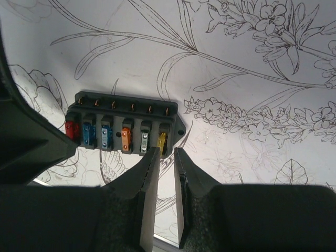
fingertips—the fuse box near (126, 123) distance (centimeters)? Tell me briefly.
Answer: My estimate: 4.1 cm.
